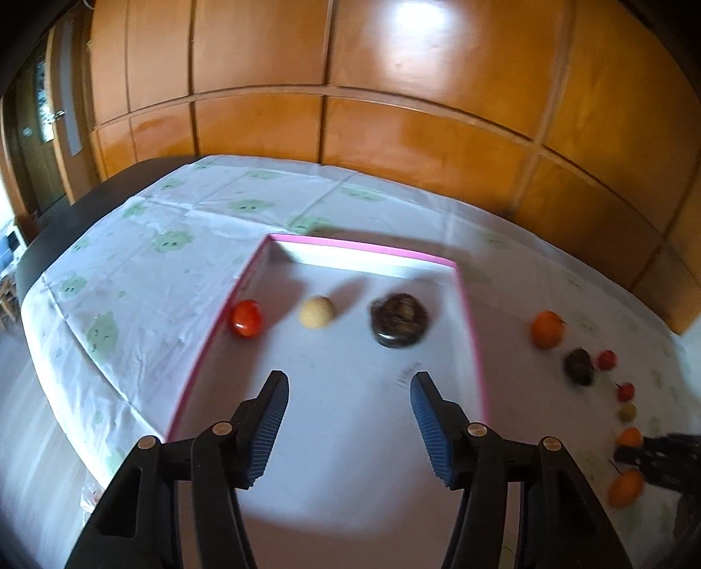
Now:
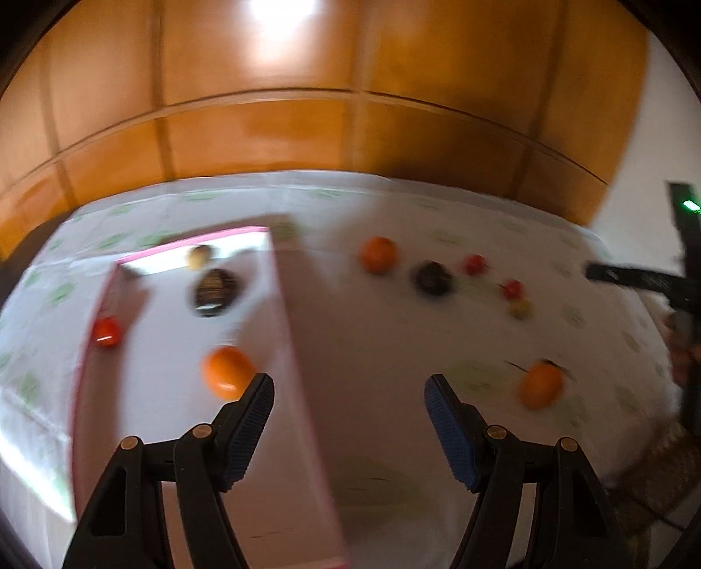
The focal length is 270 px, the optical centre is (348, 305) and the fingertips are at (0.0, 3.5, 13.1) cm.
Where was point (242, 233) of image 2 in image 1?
[431, 261]
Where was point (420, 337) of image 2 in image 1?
[563, 423]
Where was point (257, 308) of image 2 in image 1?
[441, 353]
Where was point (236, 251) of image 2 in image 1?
[413, 275]
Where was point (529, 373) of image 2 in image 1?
[621, 476]
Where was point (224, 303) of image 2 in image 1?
[411, 338]
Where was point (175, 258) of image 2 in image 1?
[343, 258]
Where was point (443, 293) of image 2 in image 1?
[586, 384]
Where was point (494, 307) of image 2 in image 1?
[611, 406]
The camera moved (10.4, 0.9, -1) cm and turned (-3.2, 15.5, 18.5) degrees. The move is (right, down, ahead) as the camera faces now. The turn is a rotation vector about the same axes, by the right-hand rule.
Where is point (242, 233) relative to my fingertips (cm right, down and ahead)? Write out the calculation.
Match in image 1: (431, 261)
Lens distortion: too large to triangulate
Depth ≈ 26.4 cm
Right of the camera ≈ -11.3 cm
Down from the camera ≈ -7.7 cm
Offset = (right, down, depth) - fingertips = (-11.3, -7.7, 26.4) - (0.0, 3.5, 13.1) = (-11.3, -11.2, 13.3) cm
Would the fingertips close on that exact spot? no
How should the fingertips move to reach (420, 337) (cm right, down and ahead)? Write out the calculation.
Match in image 1: (563, 423)
Lens distortion: too large to triangulate
Depth ≈ 23.7 cm
Right of the camera ≈ 6.5 cm
Down from the camera ≈ 3.0 cm
Offset = (right, down, depth) - fingertips = (6.5, 3.0, 23.7) - (0.0, 3.5, 13.1) = (6.5, -0.5, 10.6) cm
Would the fingertips close on that exact spot? no
